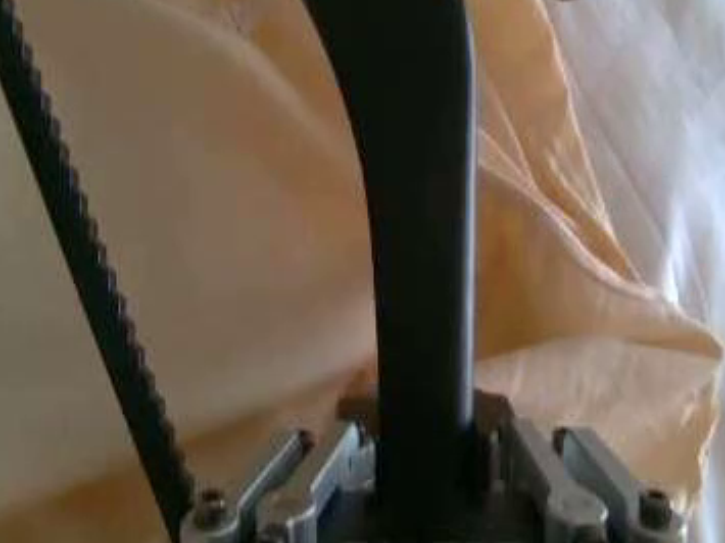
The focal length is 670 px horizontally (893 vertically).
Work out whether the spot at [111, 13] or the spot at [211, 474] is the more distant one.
My answer is the spot at [111, 13].
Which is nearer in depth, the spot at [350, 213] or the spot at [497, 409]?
That would be the spot at [497, 409].
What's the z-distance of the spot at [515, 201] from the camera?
About 31.3 centimeters.
